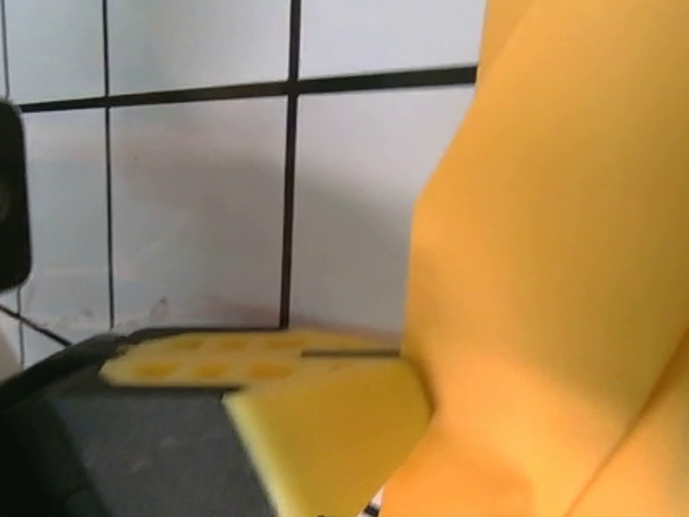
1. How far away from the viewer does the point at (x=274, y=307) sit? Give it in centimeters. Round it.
18 cm
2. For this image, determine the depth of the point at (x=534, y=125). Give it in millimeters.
116 mm
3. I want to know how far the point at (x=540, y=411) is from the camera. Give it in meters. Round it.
0.12 m
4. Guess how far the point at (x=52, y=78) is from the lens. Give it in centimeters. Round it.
26 cm
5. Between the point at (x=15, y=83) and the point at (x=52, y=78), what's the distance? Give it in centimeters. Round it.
4 cm
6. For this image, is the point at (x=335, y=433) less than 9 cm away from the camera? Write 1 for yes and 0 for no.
0
